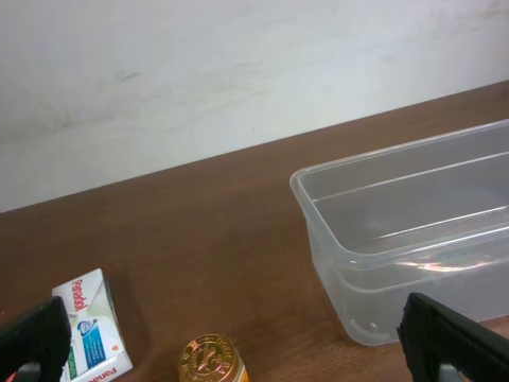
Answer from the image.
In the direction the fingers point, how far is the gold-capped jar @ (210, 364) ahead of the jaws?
7.7cm
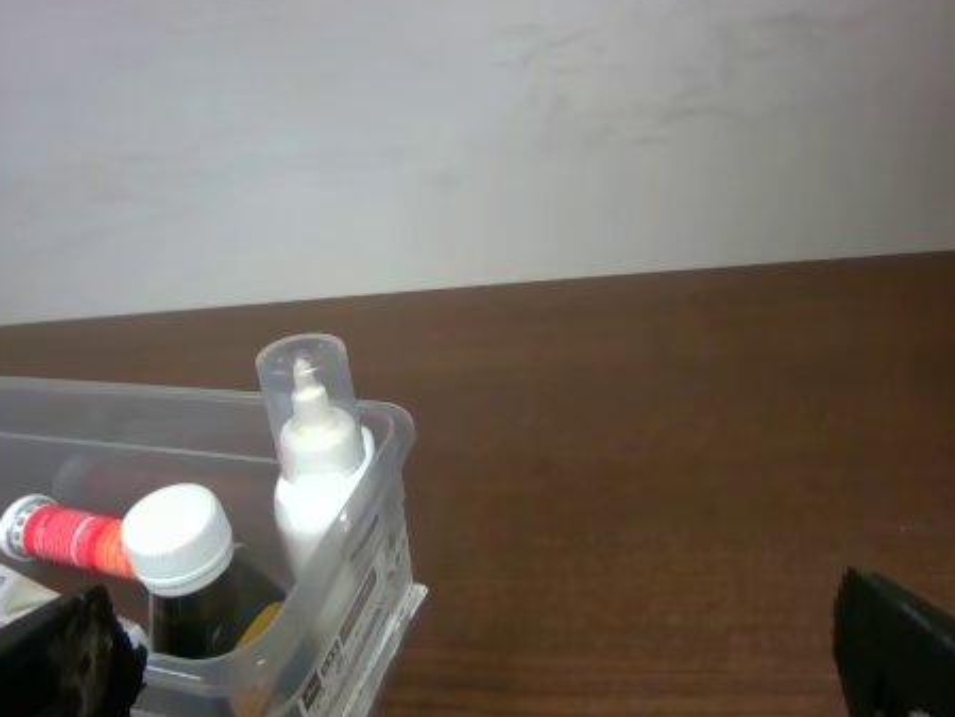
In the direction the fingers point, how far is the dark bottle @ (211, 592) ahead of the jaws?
8.7cm
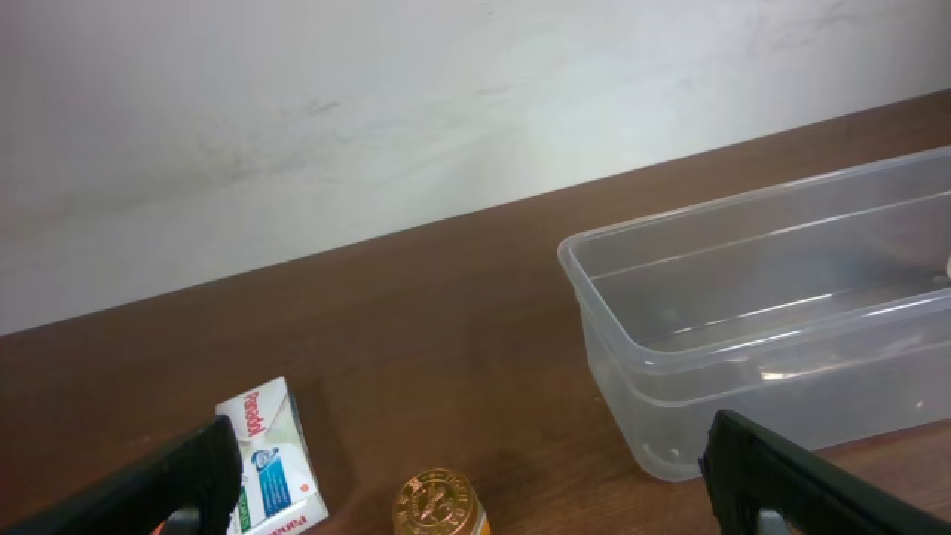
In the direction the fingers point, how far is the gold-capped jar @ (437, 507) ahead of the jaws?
7.8cm
